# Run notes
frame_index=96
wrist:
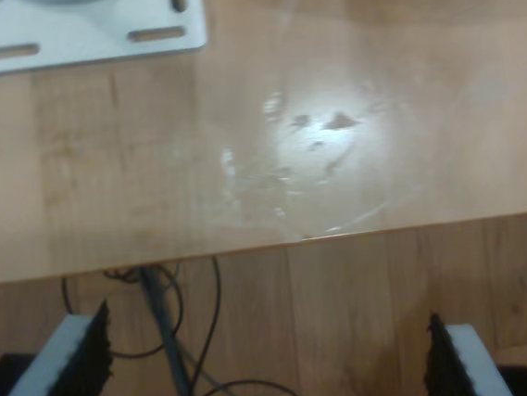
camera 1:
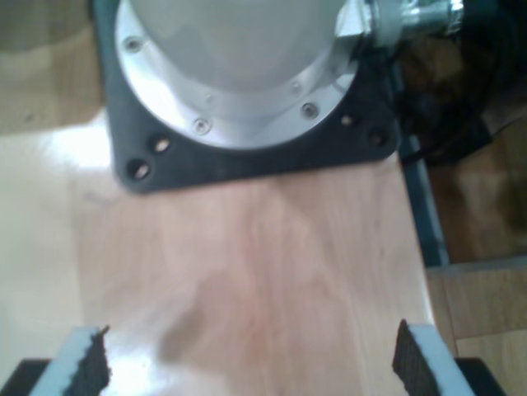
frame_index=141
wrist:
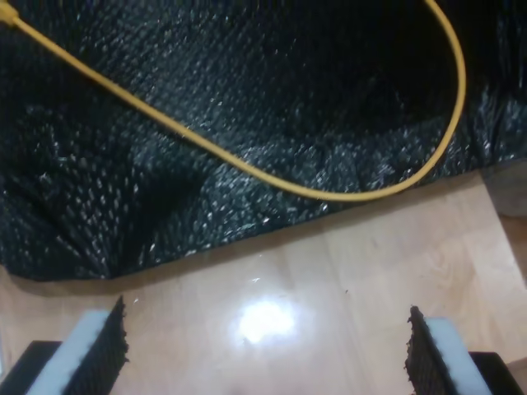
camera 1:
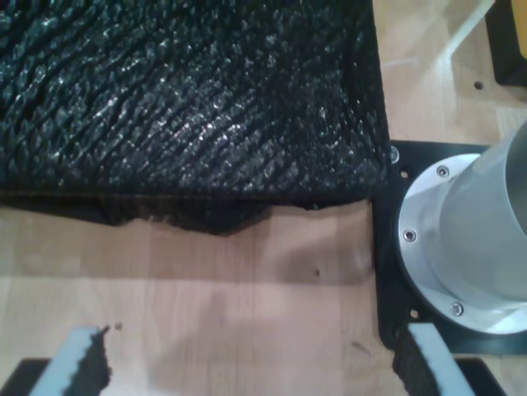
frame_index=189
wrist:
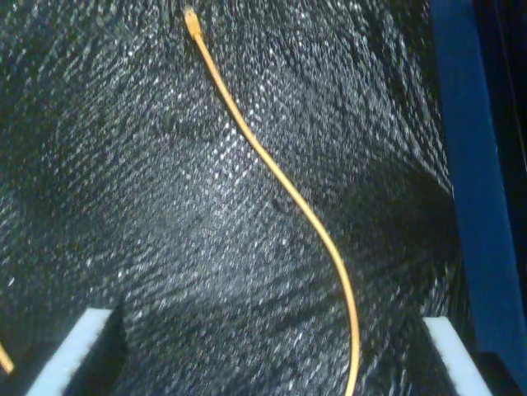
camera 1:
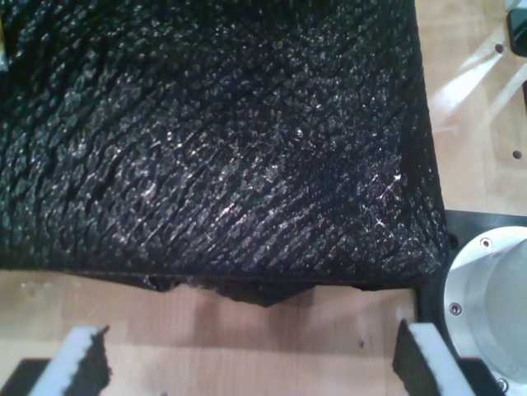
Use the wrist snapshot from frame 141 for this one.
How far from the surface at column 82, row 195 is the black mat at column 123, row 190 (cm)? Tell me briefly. Best guess: 3.3cm.
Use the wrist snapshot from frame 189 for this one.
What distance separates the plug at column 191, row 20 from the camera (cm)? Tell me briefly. Around 51.0cm.
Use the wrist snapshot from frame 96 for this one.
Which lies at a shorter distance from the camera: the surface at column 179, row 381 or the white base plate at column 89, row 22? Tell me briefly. The white base plate at column 89, row 22.
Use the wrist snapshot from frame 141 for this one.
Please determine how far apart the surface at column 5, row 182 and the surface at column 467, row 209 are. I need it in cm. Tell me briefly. It's about 40.6cm.
